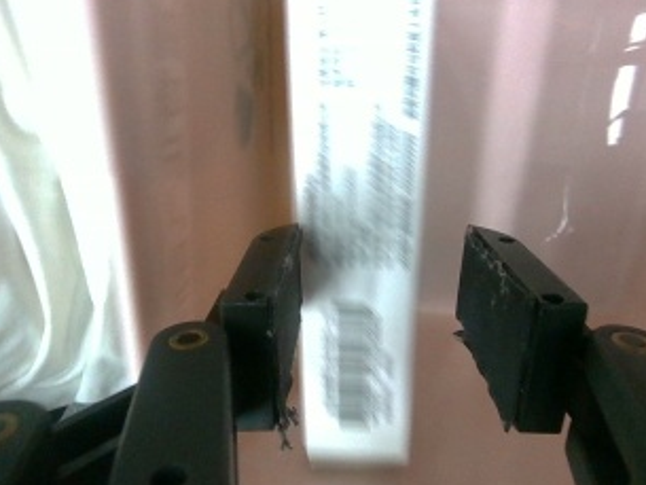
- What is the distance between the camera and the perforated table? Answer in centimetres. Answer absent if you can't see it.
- absent
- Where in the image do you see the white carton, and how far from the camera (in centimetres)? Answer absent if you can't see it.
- (361, 212), 11 centimetres
